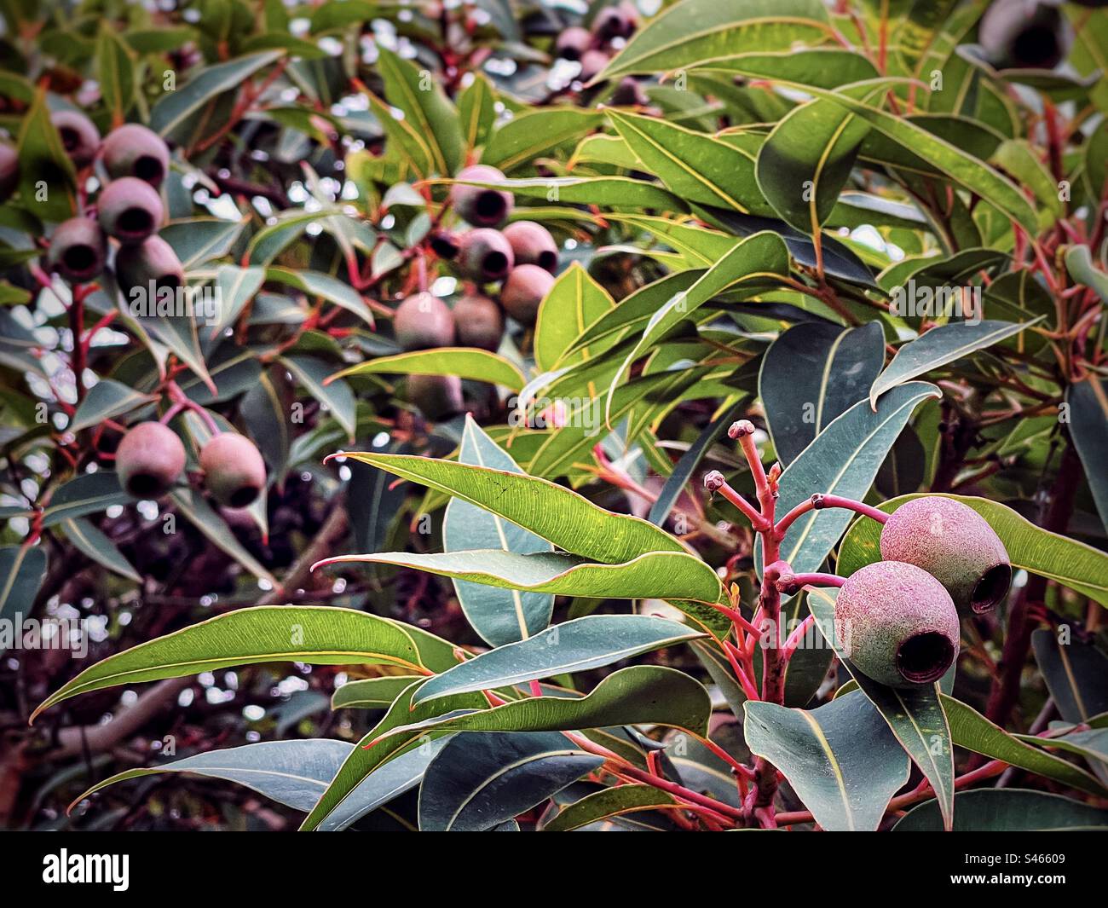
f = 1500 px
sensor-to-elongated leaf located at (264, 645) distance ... 369 millimetres
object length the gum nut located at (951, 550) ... 32 millimetres
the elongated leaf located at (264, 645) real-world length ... 103 millimetres
